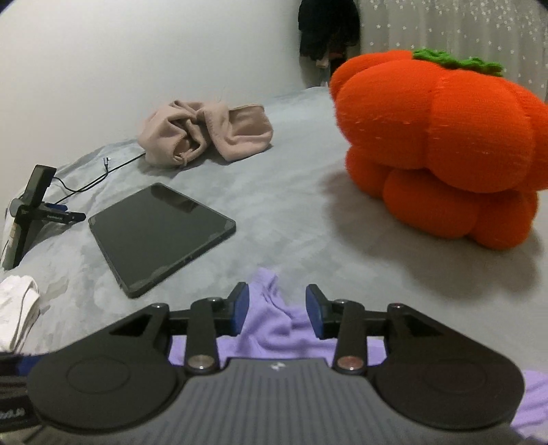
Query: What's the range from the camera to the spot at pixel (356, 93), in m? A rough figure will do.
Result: 0.24 meters.
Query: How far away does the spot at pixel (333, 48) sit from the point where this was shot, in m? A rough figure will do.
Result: 1.80 meters.
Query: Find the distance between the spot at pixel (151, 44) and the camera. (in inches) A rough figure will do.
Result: 41 inches.
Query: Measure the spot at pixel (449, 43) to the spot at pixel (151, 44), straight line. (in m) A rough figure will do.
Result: 2.16 meters.
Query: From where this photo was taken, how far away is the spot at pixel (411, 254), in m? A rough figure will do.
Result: 0.28 meters.
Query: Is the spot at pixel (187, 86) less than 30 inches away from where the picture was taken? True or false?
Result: False.
